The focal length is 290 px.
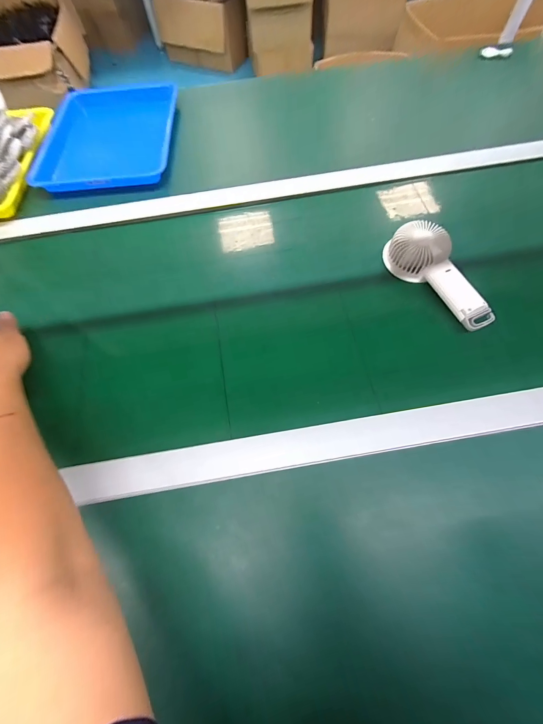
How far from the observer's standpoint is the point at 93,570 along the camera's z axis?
21.8 cm

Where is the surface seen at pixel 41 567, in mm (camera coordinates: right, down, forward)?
(-153, 136, 194)

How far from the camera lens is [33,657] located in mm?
161

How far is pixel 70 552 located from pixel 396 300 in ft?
1.556

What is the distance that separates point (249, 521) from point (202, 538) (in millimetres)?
81

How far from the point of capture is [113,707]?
0.531 feet

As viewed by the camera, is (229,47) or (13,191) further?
(229,47)

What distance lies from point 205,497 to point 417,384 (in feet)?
1.292

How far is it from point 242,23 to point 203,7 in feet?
0.826

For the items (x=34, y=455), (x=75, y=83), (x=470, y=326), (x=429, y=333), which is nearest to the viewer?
(x=34, y=455)

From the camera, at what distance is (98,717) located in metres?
0.156

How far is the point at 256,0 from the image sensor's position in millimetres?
1546

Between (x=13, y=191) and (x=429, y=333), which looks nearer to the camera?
(x=429, y=333)

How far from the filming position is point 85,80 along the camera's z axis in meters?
1.755

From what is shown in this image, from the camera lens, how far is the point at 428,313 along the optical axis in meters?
0.433

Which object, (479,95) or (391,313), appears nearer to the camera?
(391,313)

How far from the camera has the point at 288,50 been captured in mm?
1718

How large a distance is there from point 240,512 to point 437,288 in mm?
469

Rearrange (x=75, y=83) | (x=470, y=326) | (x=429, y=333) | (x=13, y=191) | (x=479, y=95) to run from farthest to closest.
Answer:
(x=75, y=83) > (x=479, y=95) > (x=13, y=191) > (x=429, y=333) > (x=470, y=326)

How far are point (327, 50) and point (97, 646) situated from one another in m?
2.687

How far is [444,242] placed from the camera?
40.3 cm

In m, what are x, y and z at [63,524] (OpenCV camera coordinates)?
(-0.163, 0.127, 0.229)

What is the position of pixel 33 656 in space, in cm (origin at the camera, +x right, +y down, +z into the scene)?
(-13.2, 16.3, 16.1)
